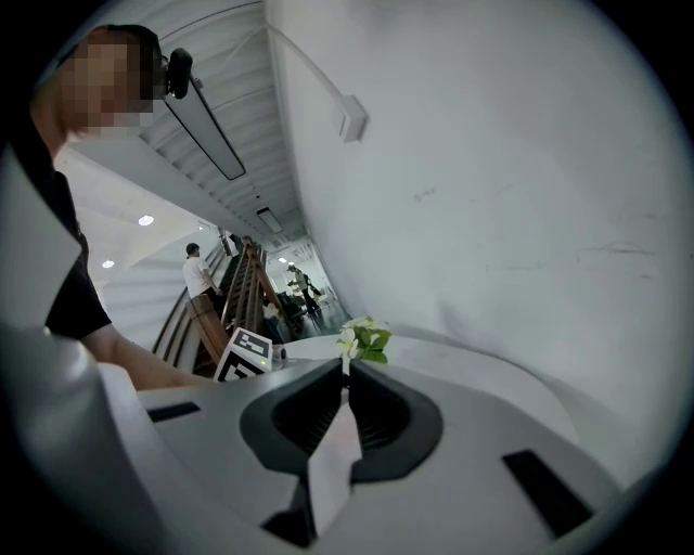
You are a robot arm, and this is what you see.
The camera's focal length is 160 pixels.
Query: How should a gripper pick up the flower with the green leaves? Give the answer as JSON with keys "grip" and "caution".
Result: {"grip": "close gently around the stem", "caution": "avoid squeezing or crushing the petals and leaves"}
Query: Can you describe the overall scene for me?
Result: This is a fisheye view from a gripper in a bright indoor space with white walls and a ridged ceiling. A person in a dark shirt, whose face is blurred out, leans in on the left, and a white flower with green leaves is visible just past the gripper. Farther back there are wooden stairs or railings and a few other people.
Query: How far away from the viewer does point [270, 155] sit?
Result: About 152.2 cm.
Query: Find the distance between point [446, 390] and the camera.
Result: About 6.2 cm.
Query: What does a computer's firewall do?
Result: It filters network traffic to block unwanted connections.
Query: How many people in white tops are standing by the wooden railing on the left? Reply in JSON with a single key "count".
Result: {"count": 1}
